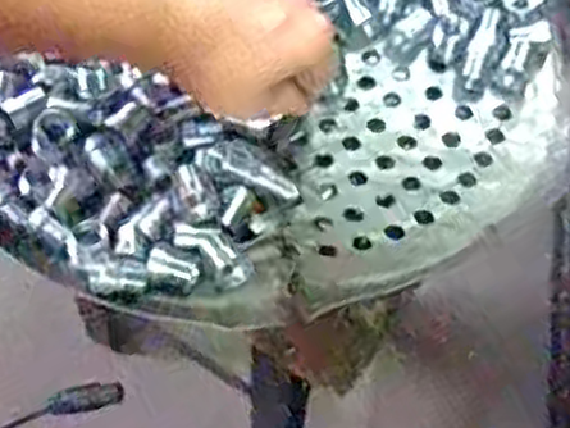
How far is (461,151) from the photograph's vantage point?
54.1 centimetres

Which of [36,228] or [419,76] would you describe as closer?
[36,228]

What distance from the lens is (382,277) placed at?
0.472m

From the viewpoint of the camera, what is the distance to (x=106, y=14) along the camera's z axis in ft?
1.390

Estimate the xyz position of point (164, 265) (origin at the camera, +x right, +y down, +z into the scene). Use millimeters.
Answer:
(-58, 25, 463)

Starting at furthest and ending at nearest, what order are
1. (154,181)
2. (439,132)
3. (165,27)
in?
(439,132), (154,181), (165,27)

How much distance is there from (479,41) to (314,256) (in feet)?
0.570

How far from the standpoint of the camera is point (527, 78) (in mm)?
555

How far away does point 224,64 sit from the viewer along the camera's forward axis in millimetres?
456

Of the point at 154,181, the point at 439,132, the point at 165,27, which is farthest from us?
the point at 439,132

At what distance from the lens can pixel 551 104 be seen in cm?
55.2

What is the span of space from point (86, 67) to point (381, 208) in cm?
17.3

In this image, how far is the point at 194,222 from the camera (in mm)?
473

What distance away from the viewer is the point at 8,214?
47.0cm

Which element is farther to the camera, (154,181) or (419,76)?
(419,76)

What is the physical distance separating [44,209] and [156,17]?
0.113 metres

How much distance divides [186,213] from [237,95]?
6.3 centimetres

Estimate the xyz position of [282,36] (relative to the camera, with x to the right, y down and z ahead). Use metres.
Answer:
(-0.001, -0.085, 0.459)

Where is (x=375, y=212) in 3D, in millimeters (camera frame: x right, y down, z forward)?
(48, -1, 512)

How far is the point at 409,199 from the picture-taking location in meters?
0.519

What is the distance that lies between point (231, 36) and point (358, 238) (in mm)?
125

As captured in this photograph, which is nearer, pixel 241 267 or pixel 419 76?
pixel 241 267

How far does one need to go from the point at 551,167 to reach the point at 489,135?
0.040m
